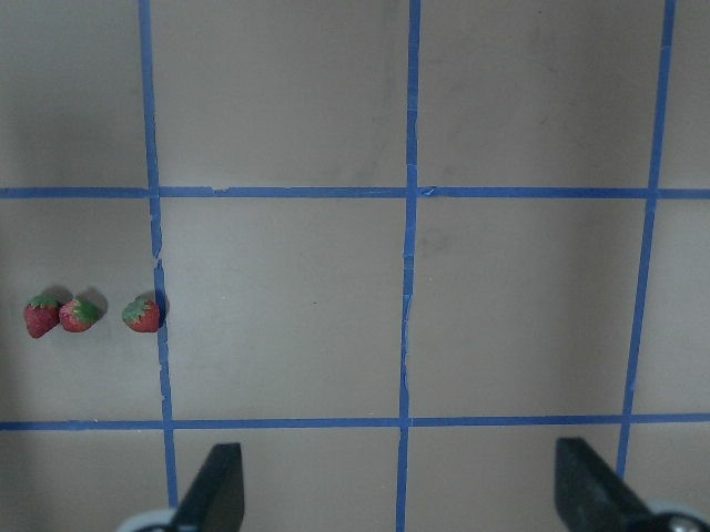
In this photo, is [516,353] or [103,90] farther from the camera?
[516,353]

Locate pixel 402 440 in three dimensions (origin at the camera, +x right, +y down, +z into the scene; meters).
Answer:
(0.048, 0.182, 0.544)

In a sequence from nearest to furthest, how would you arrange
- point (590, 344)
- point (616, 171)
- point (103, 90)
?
1. point (103, 90)
2. point (616, 171)
3. point (590, 344)

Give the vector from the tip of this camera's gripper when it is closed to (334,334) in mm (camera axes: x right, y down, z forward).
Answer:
(-34, 9, 358)

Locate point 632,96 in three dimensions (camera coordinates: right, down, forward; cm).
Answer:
(26.1, -16.1, 48.4)

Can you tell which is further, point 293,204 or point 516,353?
point 516,353

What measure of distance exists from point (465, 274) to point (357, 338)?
125 millimetres

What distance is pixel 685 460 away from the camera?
560 mm

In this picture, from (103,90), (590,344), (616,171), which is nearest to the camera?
(103,90)

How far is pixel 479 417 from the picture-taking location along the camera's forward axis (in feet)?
1.78

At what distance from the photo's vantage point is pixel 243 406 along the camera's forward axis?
530mm

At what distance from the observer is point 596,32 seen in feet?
1.55

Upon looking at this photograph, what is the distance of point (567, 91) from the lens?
48.1 cm

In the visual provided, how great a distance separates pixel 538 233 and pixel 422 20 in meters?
0.23

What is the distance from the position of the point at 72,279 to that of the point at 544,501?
21.41 inches

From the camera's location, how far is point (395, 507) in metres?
0.56

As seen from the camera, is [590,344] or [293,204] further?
[590,344]

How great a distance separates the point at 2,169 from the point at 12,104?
2.35 inches

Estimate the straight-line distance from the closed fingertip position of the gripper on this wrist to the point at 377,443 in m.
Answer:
0.40

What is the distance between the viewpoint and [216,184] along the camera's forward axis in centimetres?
48.6

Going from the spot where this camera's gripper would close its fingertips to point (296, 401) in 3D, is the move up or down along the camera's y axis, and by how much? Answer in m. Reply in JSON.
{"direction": "down", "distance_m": 0.080}

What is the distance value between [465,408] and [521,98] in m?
0.31

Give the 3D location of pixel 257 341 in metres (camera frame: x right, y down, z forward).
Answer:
(-0.099, 0.074, 0.517)

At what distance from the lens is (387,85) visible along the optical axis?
0.47 metres

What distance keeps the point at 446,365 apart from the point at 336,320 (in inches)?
4.82

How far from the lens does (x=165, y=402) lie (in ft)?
1.72

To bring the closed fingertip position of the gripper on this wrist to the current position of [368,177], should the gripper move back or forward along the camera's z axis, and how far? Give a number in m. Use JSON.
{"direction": "forward", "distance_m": 0.330}
